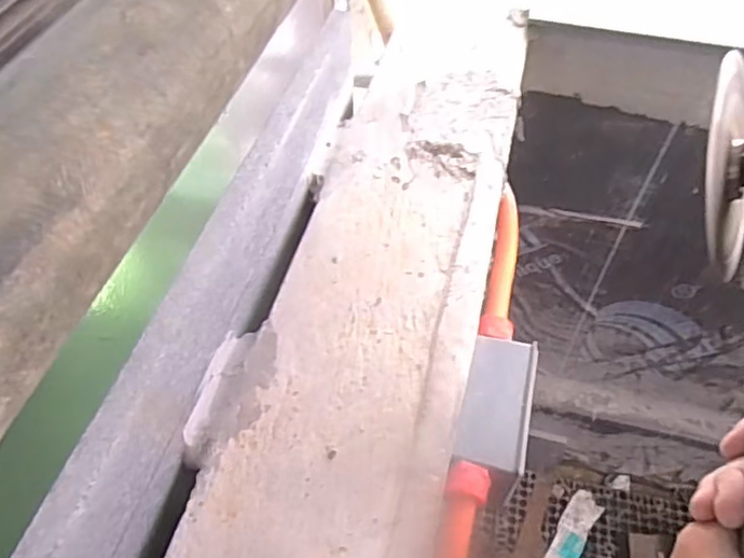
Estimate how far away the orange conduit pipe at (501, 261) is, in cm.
57.2
